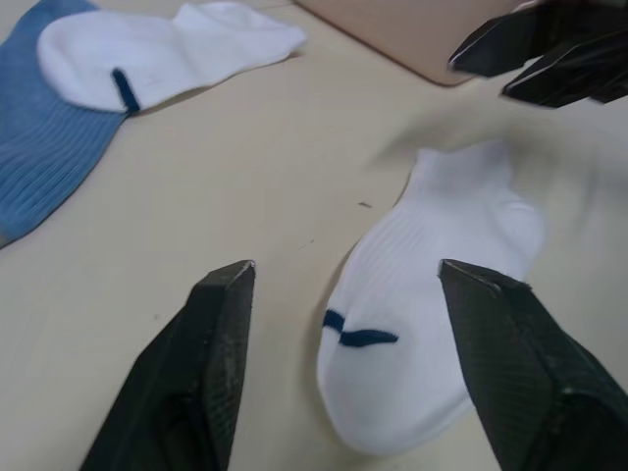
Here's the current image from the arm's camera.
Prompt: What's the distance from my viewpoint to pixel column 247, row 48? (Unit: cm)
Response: Its depth is about 30.6 cm.

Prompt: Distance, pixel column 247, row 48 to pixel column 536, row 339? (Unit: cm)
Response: It's about 30.7 cm.

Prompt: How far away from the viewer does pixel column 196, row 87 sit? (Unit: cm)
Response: I'd say 25.3 cm.

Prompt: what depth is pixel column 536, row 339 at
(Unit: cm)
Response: 6.2 cm or so.

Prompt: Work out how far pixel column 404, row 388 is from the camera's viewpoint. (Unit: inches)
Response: The depth is 5.6 in.

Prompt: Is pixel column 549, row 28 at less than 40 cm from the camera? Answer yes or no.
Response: yes

